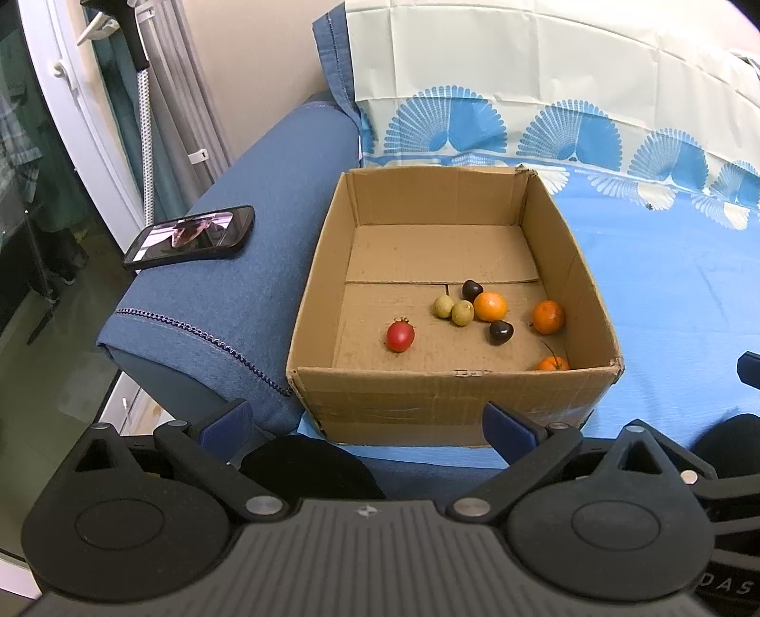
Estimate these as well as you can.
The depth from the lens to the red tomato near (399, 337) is 38 cm.
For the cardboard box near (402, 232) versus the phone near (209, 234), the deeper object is the cardboard box.
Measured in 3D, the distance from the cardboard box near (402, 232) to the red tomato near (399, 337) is 22 cm.
